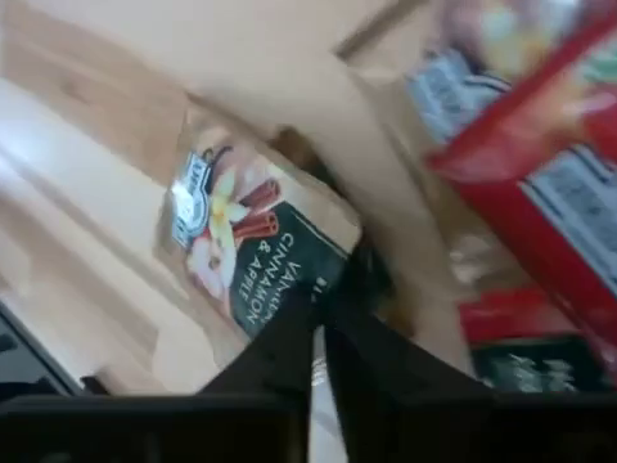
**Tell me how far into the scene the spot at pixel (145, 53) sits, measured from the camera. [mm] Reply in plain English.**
The depth of the spot at pixel (145, 53) is 142mm.

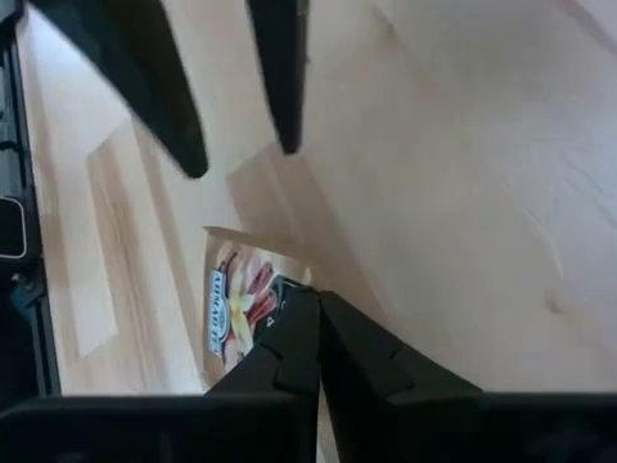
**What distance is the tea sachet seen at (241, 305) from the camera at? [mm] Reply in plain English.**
The tea sachet seen at (241, 305) is at a depth of 140mm.

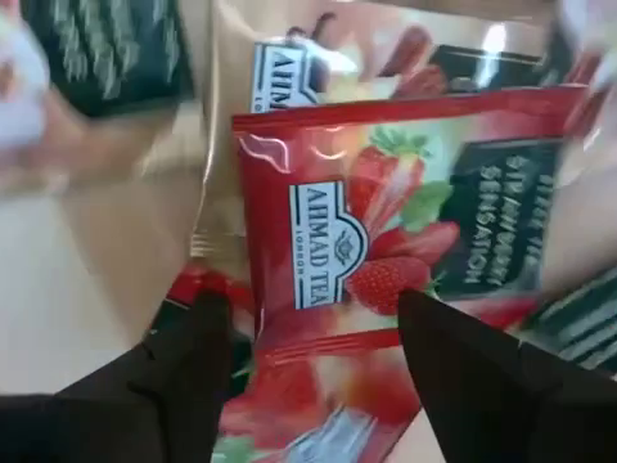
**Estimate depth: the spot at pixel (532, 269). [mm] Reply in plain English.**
The spot at pixel (532, 269) lies at roughly 112mm from the camera.

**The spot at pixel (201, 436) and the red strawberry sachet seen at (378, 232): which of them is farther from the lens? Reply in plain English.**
Looking at the spot at pixel (201, 436) and the red strawberry sachet seen at (378, 232), the one further back is the red strawberry sachet seen at (378, 232).

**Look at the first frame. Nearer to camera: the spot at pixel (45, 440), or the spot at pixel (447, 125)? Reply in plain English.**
Of the spot at pixel (45, 440) and the spot at pixel (447, 125), the shallower in depth is the spot at pixel (45, 440).

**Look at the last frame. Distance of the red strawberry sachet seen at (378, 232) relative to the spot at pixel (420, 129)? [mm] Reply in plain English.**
The Euclidean distance from the spot at pixel (420, 129) to the red strawberry sachet seen at (378, 232) measures 25mm.

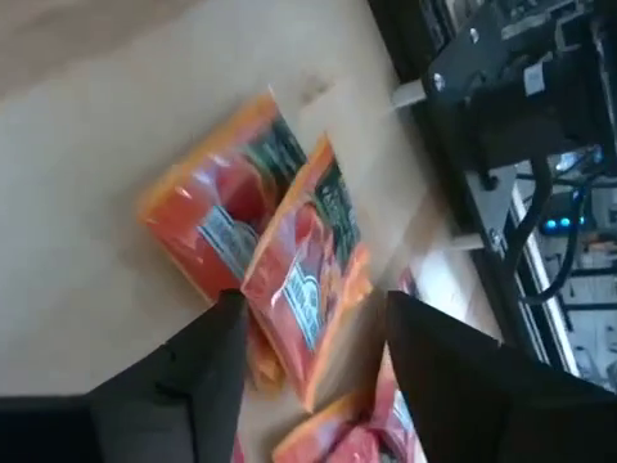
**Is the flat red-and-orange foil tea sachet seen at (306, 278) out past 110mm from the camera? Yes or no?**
Yes

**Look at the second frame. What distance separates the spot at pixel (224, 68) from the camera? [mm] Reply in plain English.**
The distance from the camera to the spot at pixel (224, 68) is 196mm.

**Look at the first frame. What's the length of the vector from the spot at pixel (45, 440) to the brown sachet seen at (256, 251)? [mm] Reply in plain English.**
Between the spot at pixel (45, 440) and the brown sachet seen at (256, 251), the distance is 86mm.

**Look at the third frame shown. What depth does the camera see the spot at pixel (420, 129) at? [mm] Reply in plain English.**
The depth of the spot at pixel (420, 129) is 94mm.

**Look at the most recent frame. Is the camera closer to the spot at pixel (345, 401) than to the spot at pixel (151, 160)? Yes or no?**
No

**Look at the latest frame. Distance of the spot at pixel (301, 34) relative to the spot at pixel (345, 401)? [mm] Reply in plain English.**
In the real scene, the spot at pixel (345, 401) and the spot at pixel (301, 34) are separated by 156mm, point to point.

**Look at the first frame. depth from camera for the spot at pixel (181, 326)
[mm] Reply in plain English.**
The spot at pixel (181, 326) has a depth from the camera of 164mm.

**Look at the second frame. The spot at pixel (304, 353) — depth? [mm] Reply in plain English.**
The distance between the camera and the spot at pixel (304, 353) comes out to 72mm.

